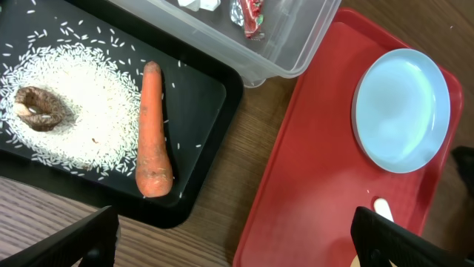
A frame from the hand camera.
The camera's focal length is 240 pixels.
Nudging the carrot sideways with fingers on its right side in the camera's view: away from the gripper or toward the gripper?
away from the gripper

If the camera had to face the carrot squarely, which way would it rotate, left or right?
left

